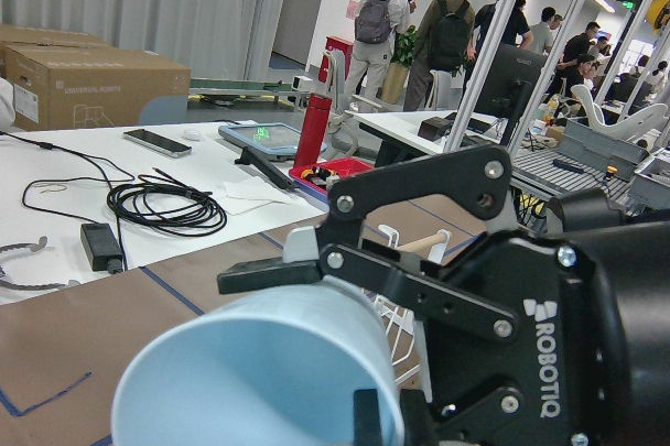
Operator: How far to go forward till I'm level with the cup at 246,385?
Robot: 1.1 inches from the fingertips.
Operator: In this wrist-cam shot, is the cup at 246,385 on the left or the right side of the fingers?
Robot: Left!
